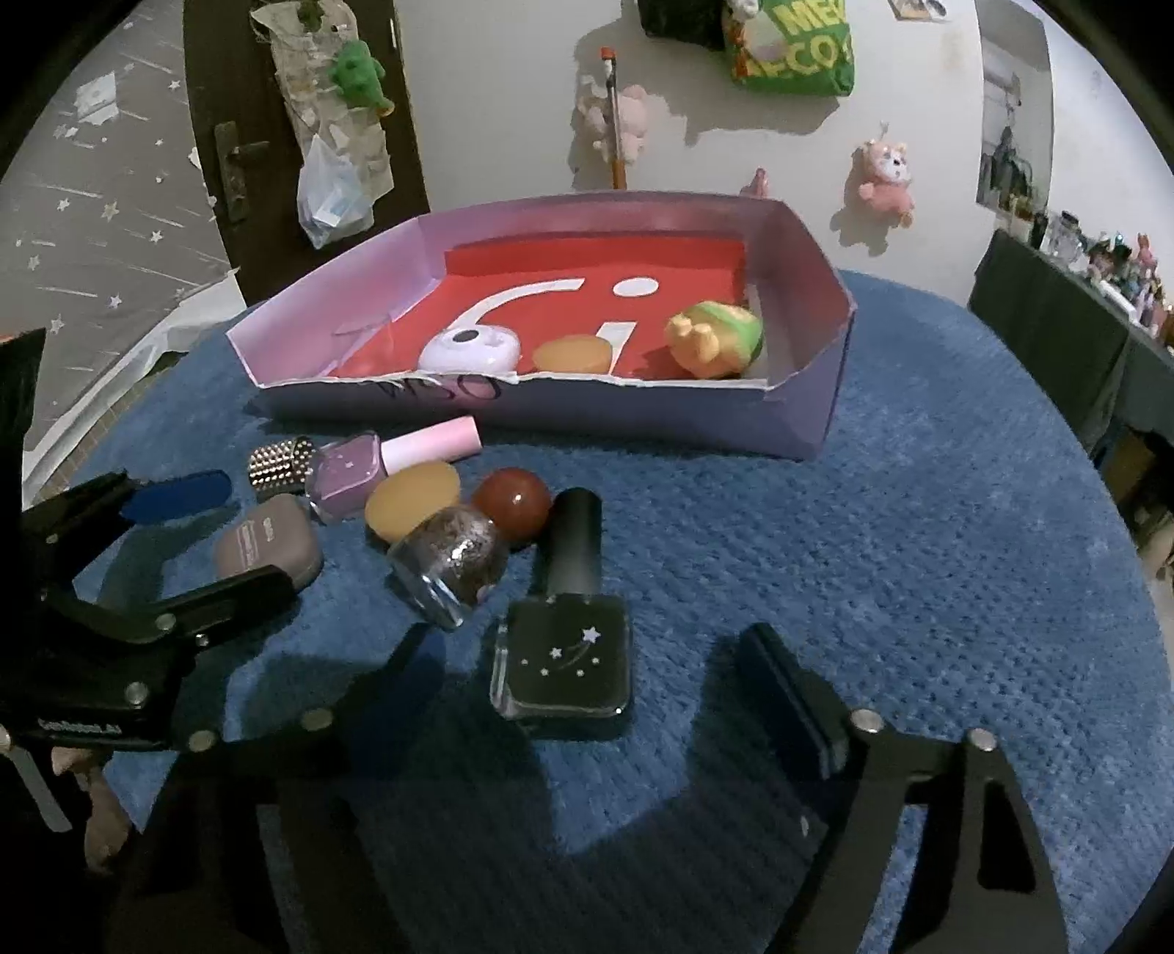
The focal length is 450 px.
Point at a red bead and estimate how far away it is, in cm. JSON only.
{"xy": [515, 498], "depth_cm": 13.9}
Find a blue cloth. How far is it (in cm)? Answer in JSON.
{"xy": [952, 564], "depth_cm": 12.4}
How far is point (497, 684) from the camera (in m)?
0.101
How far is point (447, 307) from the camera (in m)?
0.311
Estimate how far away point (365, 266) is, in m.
0.287
